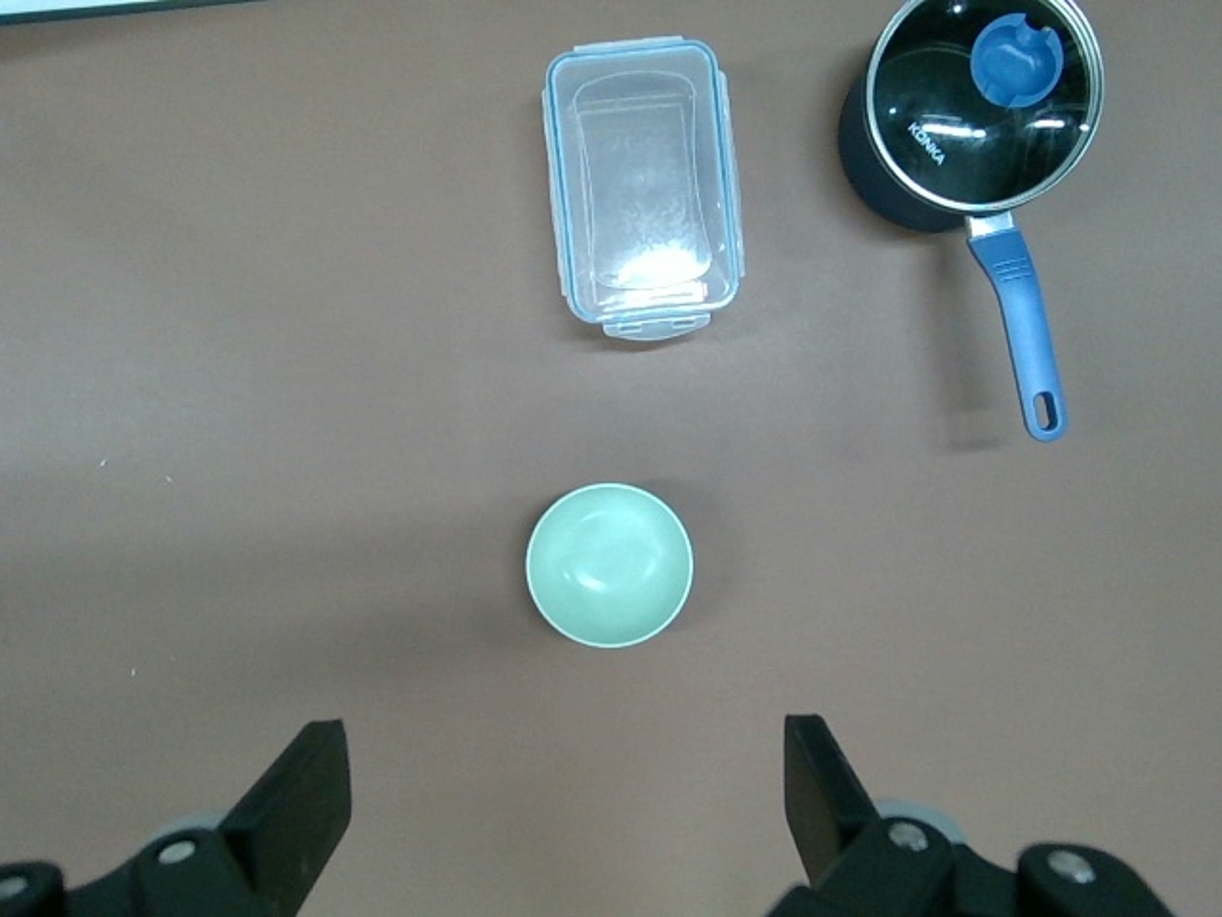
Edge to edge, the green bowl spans 13.6cm.
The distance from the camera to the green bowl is 62.8cm.
